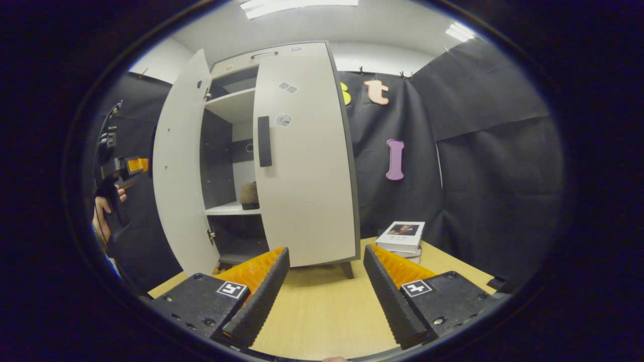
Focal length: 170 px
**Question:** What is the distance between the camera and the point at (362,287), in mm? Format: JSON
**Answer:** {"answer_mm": 390}

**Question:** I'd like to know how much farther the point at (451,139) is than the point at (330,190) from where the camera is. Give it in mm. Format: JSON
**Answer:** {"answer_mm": 305}

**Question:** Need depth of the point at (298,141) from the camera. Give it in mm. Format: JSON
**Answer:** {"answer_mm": 413}

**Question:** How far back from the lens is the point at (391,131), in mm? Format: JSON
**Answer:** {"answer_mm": 935}

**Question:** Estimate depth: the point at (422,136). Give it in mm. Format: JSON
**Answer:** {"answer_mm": 911}

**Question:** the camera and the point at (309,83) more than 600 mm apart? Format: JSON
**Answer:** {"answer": false}

